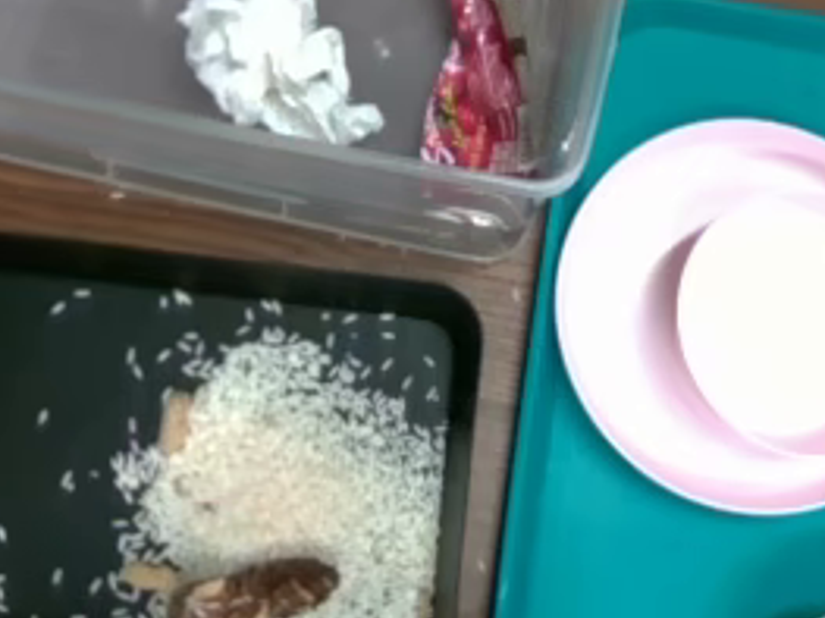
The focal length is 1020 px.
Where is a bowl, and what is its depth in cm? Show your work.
Position in the image: (807, 312)
Opposite edges: (812, 196), (812, 453)
Size in pixels = 453 - 196 = 257 px
Real size: about 11.6 cm
Depth = focal length * real size / size in pixels = 1020 * 11.6 / 257 = 46.0 cm
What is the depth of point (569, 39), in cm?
49.5
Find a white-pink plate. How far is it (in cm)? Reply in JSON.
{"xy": [716, 164], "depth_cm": 48.9}
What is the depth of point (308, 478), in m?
0.453
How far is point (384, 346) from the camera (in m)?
0.473
